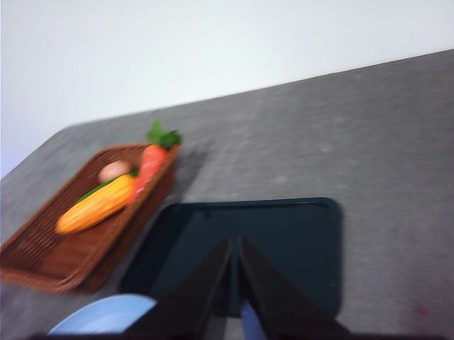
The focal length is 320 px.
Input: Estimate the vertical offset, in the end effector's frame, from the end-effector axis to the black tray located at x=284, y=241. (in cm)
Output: It's 14.3 centimeters down in the gripper's frame.
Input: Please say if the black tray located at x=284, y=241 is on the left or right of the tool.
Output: From what I can see, right.
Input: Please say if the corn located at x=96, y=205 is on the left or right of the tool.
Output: From what I can see, left.
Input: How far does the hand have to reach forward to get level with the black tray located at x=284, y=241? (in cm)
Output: Around 21.5 centimeters to go.
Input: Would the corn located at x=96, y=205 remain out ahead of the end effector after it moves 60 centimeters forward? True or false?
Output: False.
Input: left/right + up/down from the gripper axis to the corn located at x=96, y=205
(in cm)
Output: The gripper should go 20.9 centimeters left and 16.0 centimeters down.
